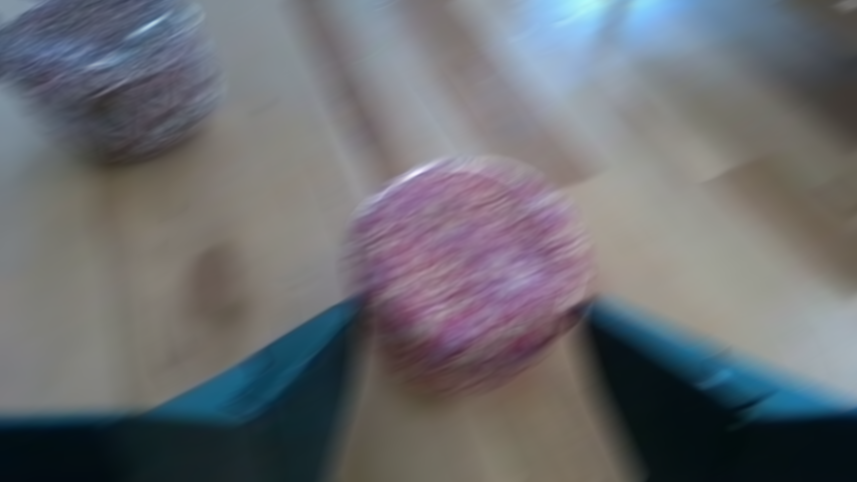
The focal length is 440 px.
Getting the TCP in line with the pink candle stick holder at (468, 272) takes 0.3cm to the left and 1.1cm up.
